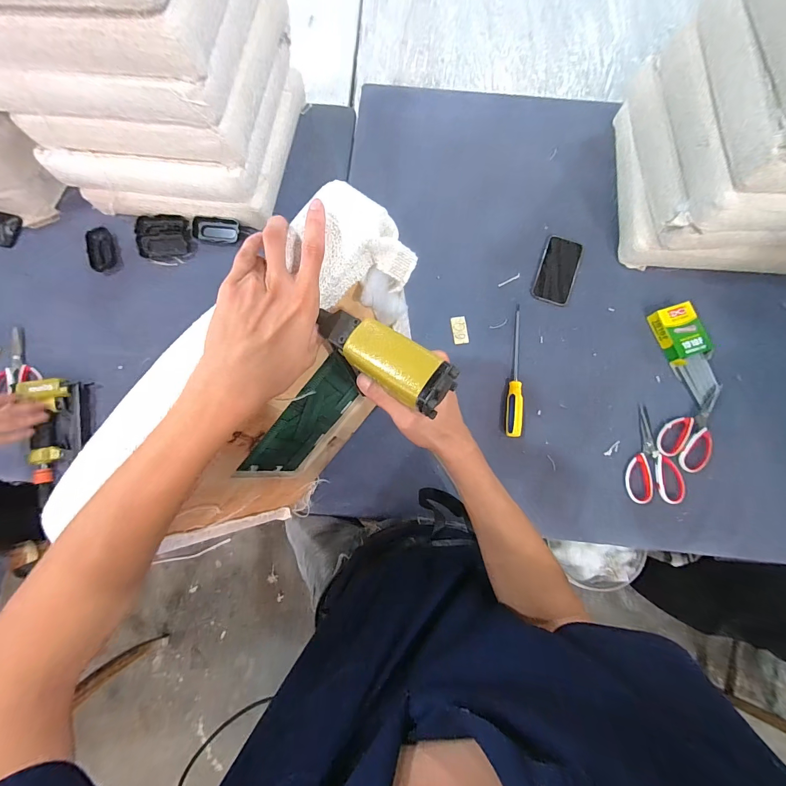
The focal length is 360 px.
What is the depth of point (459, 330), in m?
0.78
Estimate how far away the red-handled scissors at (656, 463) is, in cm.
72.2
